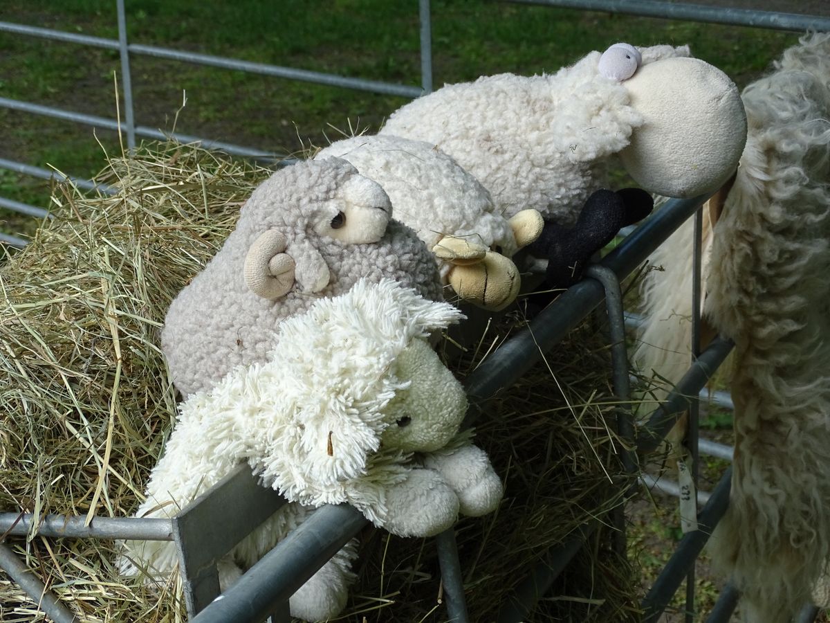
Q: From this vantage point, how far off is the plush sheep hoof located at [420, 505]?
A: 122.0 centimeters.
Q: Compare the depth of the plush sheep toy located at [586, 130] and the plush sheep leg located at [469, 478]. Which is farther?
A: It's the plush sheep toy.
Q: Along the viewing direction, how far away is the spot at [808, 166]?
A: 187.7 centimeters, roughly.
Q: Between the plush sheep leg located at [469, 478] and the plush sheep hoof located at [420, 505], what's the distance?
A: Straight line: 6.0 centimeters.
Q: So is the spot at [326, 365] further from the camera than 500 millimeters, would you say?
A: yes
